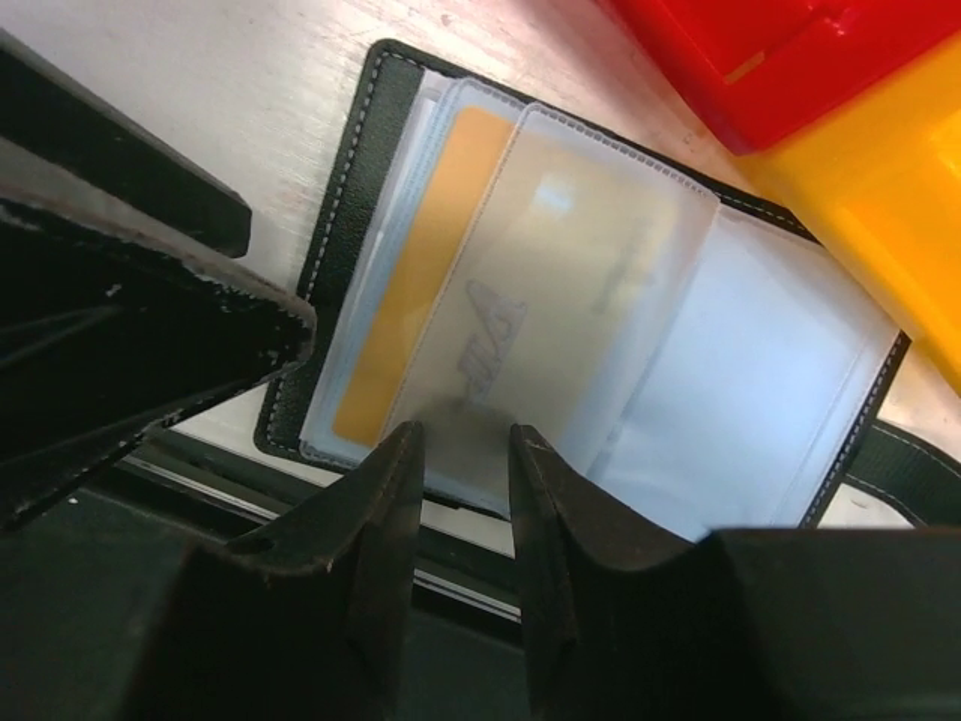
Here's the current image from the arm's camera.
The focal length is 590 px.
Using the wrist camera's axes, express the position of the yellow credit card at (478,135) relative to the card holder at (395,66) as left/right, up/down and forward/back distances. right 1.8 cm / down 1.5 cm / forward 0.1 cm
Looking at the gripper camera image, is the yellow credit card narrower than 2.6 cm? yes
